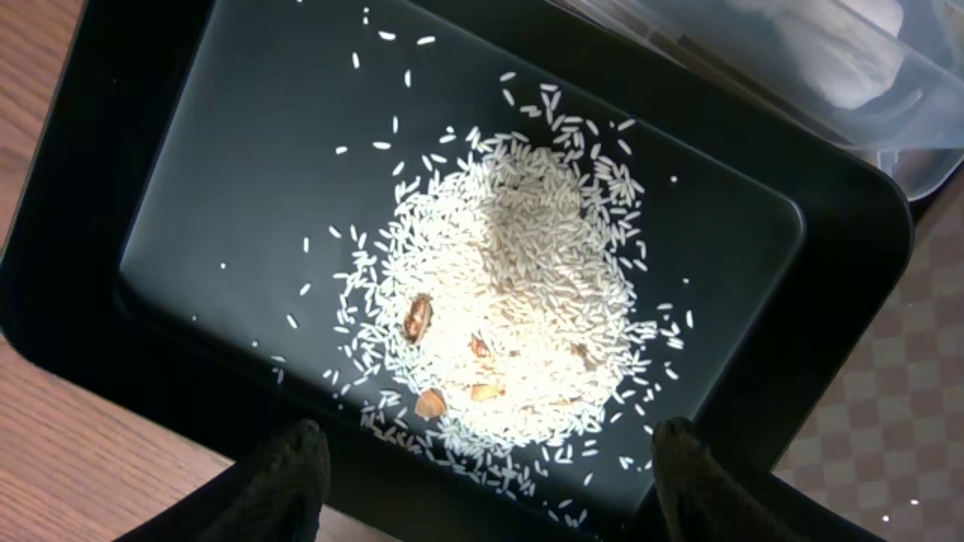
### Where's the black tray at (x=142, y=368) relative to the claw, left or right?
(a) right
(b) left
(b) left

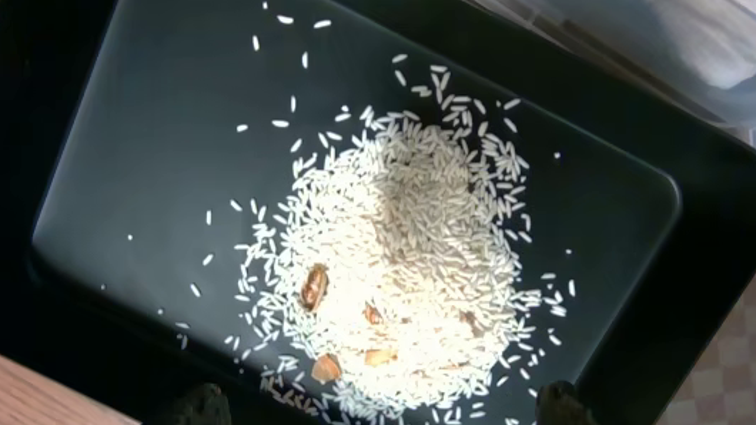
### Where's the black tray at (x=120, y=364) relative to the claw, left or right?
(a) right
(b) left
(b) left

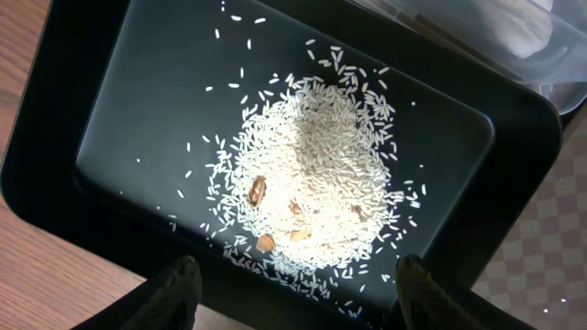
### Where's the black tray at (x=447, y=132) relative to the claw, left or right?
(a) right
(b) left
(a) right

